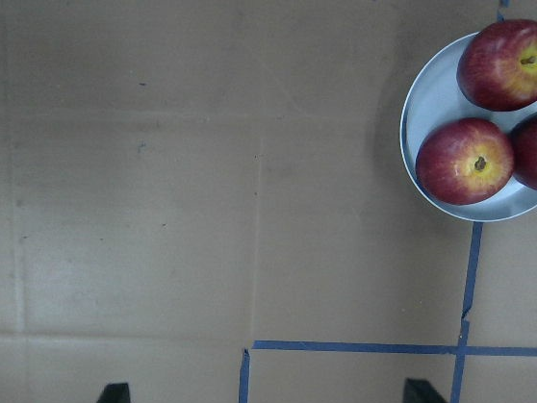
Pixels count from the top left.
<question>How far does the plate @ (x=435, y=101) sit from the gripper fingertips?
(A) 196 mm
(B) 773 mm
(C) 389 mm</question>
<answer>(C) 389 mm</answer>
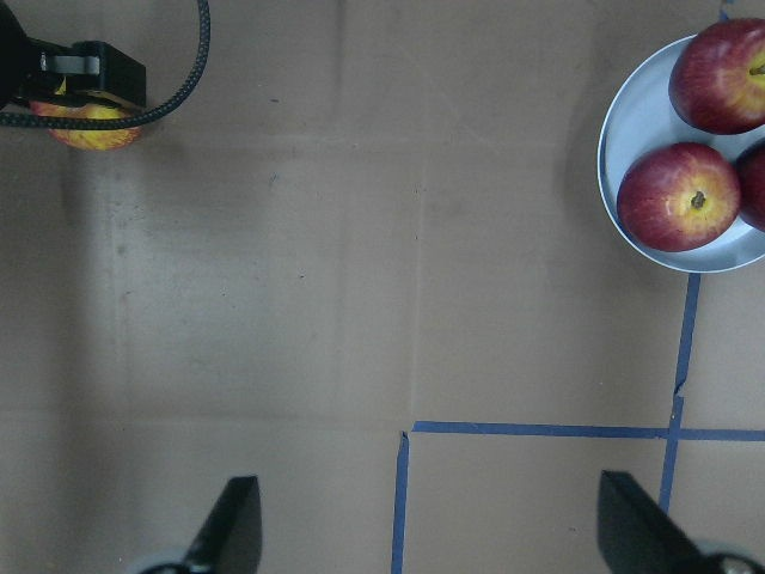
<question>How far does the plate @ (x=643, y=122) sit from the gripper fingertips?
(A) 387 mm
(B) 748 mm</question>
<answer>(A) 387 mm</answer>
